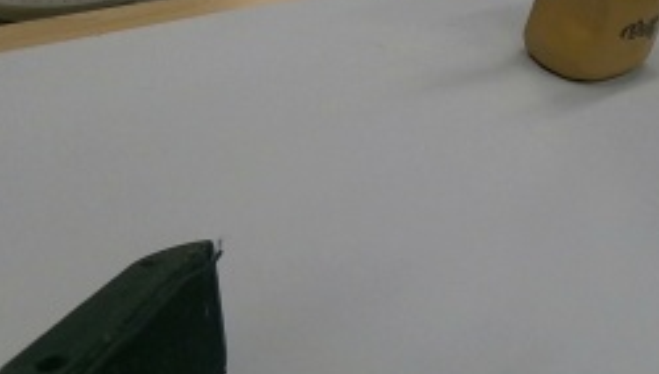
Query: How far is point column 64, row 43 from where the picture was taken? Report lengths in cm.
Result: About 39.0 cm
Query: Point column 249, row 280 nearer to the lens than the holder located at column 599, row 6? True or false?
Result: True
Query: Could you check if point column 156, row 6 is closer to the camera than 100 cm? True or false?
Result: True
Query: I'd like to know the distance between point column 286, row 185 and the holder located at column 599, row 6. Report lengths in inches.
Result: About 8.0 in
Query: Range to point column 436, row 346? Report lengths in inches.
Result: About 7.7 in
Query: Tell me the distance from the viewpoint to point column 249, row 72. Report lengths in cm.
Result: About 35.7 cm
